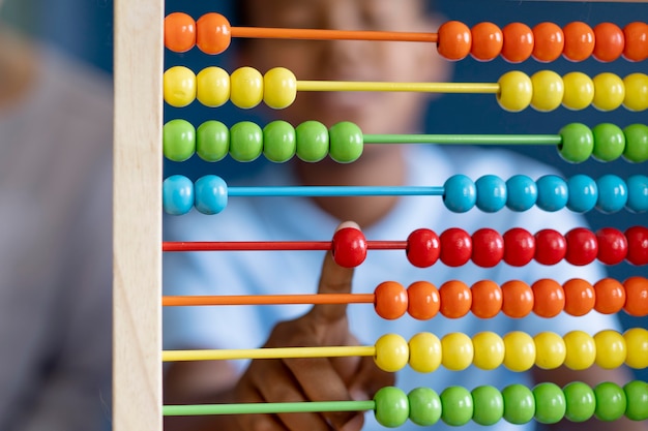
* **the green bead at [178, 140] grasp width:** 0.013 m
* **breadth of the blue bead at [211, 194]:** 0.016 m
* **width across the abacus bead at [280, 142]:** 0.014 m
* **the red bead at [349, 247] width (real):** 0.014 m
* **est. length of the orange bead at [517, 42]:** 0.017 m
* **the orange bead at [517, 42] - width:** 0.012 m
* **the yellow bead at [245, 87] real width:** 0.013 m
